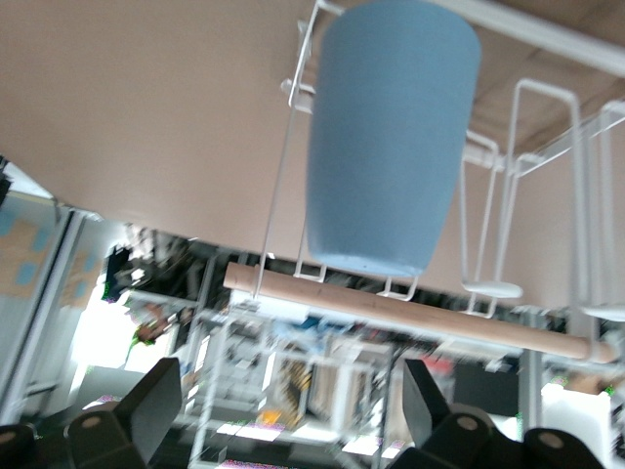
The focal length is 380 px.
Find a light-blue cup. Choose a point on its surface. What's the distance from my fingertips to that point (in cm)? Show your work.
Where the fingertips would meet: at (291, 381), depth ≈ 16.4 cm
Light-blue cup: at (391, 147), depth ≈ 15.4 cm
Ahead = object depth - fingertip depth = 15.4 - 16.4 = -1.0 cm
Right of the fingertips ≈ 4.1 cm
Down from the fingertips ≈ -10.0 cm
Straight-line distance = sqrt(ahead^2 + right^2 + down^2) = sqrt((-1.0)^2 + 4.1^2 + (-10.0)^2) = 10.9 cm
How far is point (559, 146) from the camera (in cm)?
31.2
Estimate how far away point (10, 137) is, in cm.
50.5
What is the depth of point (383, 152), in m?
0.154
